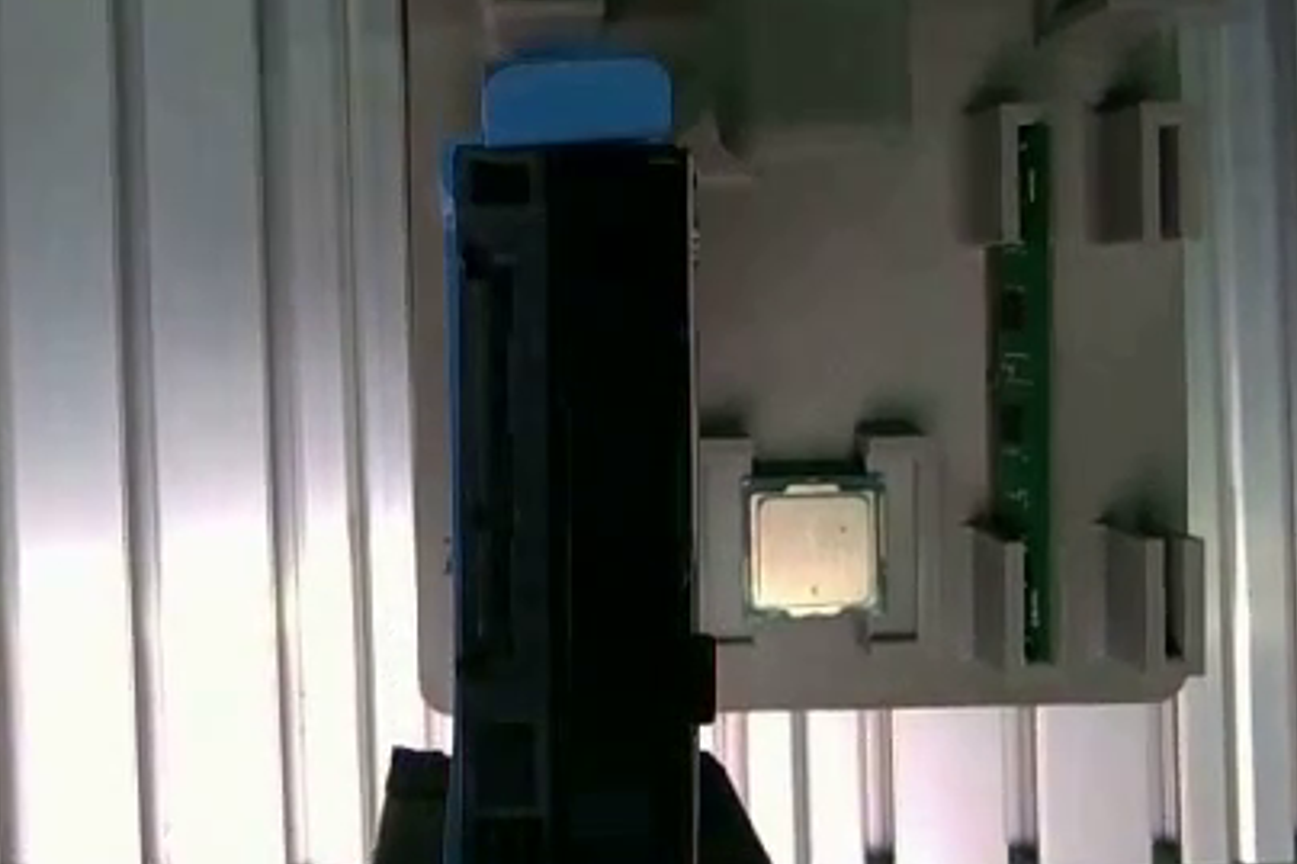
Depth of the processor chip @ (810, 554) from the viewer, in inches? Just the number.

12.9

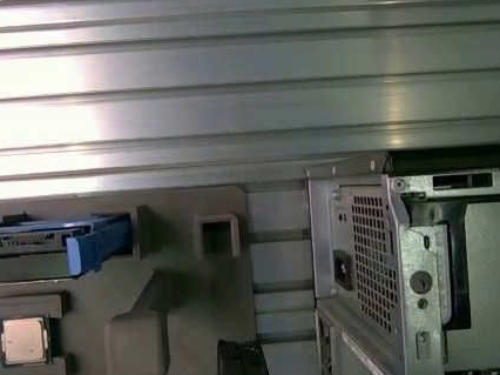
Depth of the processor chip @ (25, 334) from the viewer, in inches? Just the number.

13.4

